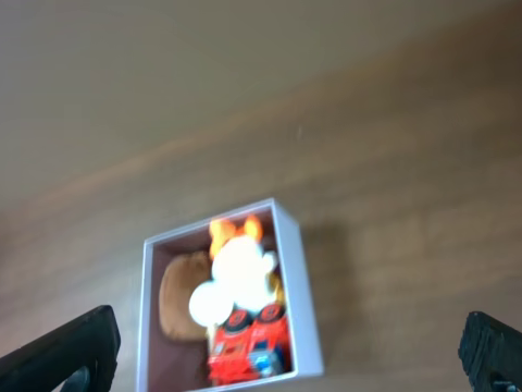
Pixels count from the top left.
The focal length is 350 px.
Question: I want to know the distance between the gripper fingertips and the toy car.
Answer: 30.4 centimetres

